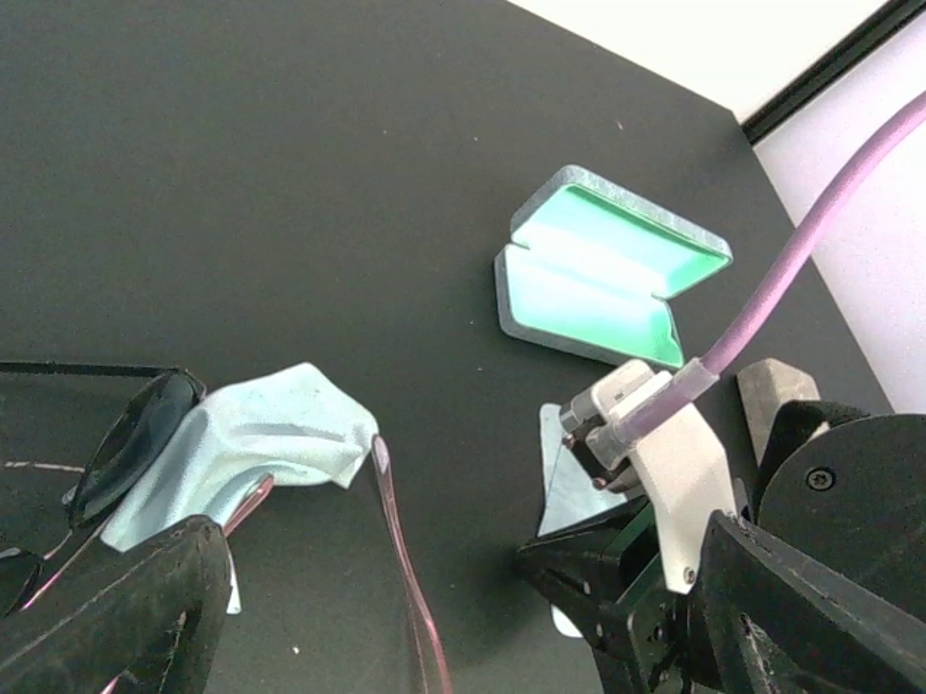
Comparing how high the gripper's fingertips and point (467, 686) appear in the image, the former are higher.
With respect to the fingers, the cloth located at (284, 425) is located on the left.
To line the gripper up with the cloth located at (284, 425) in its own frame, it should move 84 mm to the left and 69 mm down.
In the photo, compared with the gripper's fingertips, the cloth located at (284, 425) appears higher.
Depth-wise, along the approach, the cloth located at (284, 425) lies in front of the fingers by 143 mm.
